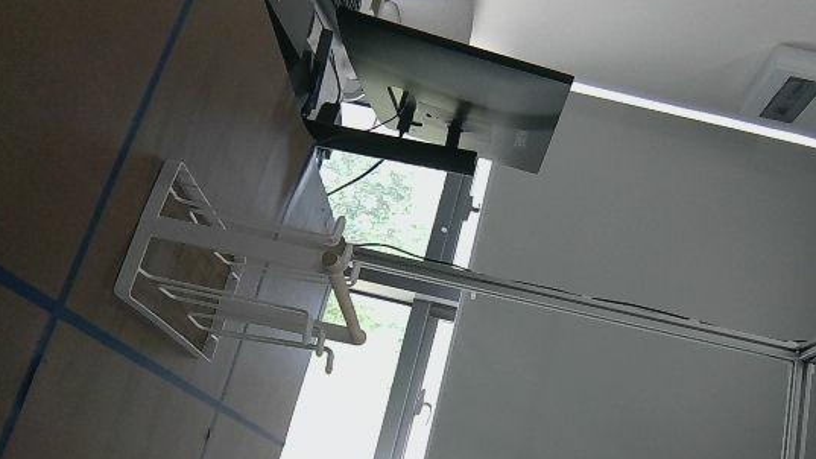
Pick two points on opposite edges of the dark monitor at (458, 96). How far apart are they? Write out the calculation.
True span ≈ 31.1 cm
Opposite edges: (352, 64), (555, 125)
Span in pixels = √((555 - 352)² + (125 - 64)²) = 212 px
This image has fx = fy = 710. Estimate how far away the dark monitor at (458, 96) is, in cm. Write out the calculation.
Distance from the camera = focal length × true span / span in pixels = 710 × 31.1 / 212 = 104.2 cm
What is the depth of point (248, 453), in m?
1.075
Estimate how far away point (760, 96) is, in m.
2.481
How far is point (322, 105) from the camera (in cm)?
137.1
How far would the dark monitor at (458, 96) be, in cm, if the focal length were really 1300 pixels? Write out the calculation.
Distance from the camera = focal length × true span / span in pixels = 1300 × 31.1 / 212 = 190.7 cm
